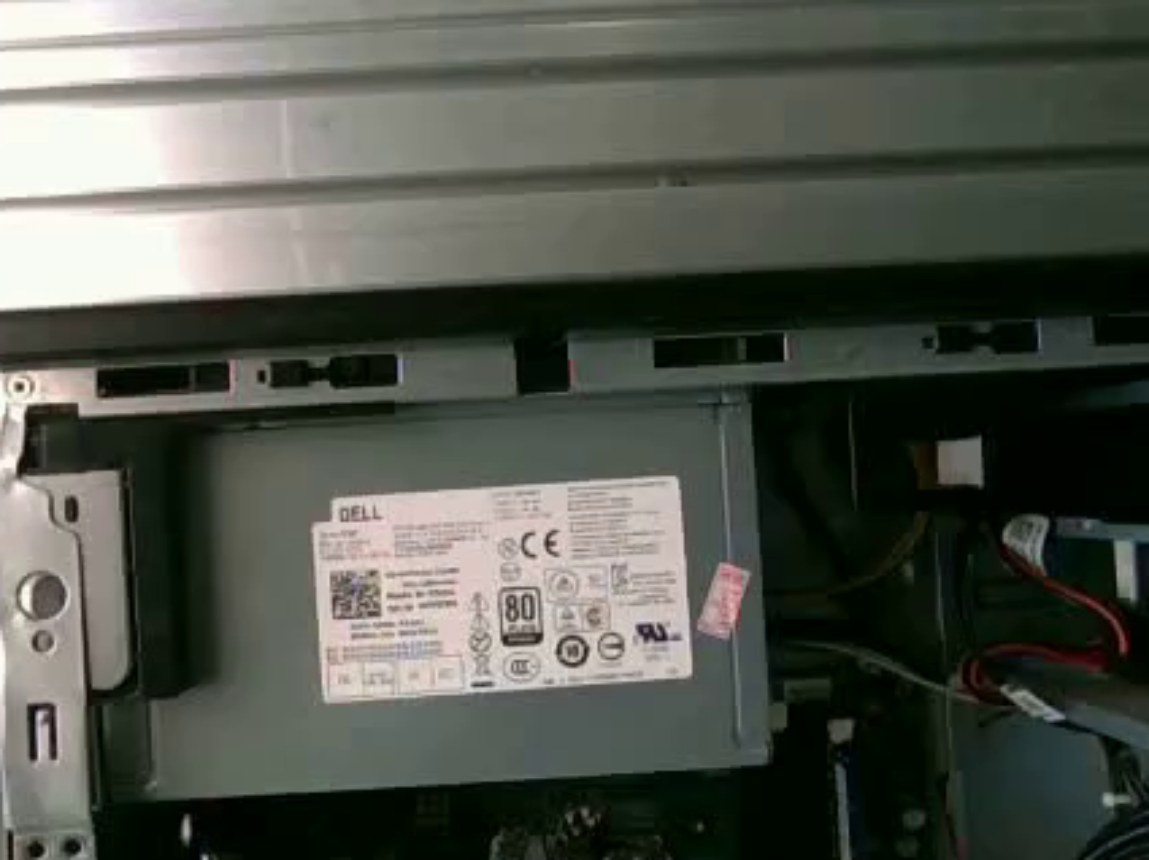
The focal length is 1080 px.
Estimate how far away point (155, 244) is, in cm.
38.2
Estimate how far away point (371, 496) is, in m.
0.223
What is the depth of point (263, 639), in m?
0.222
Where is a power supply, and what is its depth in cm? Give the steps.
Location: (442, 593)
Edge pixels: (139, 610), (749, 577)
Size in the image = √((749 - 139)² + (610 - 577)²) = 611 px
Actual size ≈ 12.5 cm
Distance = focal length · actual size / size in the image = 1080 · 12.5 / 611 = 22.1 cm
